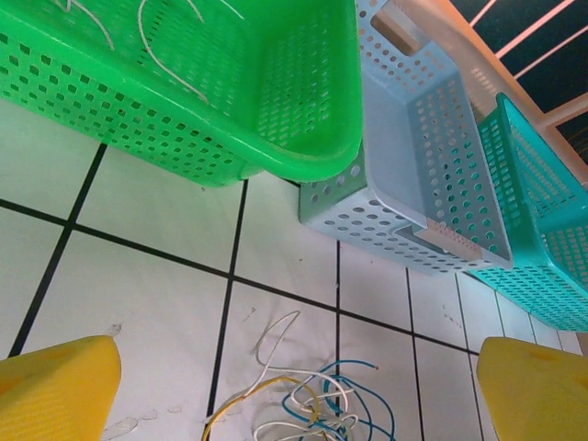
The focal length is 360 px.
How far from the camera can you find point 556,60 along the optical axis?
521 mm

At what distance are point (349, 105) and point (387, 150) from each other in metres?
0.221

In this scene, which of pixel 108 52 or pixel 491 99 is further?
pixel 491 99

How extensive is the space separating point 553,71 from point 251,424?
627 millimetres

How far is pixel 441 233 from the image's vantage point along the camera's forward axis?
0.896 feet

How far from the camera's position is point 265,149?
0.165m

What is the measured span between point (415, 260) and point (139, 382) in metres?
0.263

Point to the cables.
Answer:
(322, 404)

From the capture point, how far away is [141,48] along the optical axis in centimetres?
25.8

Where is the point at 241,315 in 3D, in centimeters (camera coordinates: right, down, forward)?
(-3.3, 6.1, 23.8)

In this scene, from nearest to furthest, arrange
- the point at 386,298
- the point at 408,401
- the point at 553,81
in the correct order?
1. the point at 408,401
2. the point at 386,298
3. the point at 553,81

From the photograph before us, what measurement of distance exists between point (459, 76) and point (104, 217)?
1.495 feet

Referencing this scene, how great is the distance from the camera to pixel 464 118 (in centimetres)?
43.9

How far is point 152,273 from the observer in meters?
0.211

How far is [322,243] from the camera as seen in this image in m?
0.311

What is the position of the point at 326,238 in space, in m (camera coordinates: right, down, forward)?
(0.030, 0.014, 0.317)

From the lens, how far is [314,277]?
0.954ft

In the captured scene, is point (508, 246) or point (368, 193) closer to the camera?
point (368, 193)
